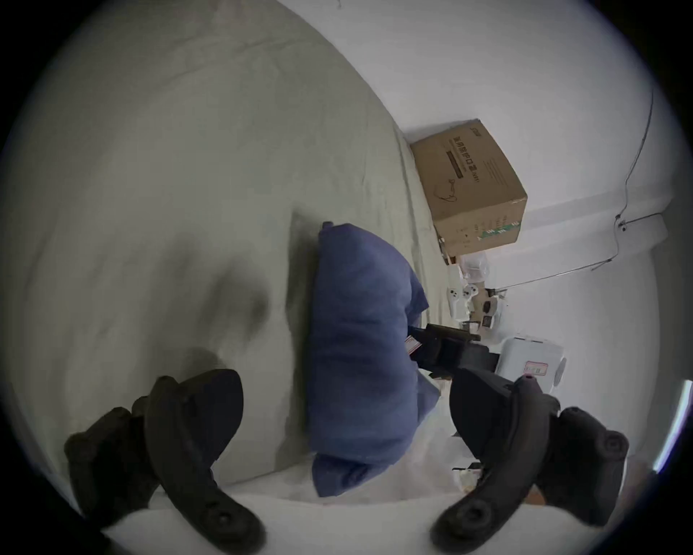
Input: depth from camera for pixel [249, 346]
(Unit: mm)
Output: 110 mm
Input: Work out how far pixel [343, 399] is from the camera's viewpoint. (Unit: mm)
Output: 117 mm
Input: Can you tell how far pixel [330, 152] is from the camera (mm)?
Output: 233 mm
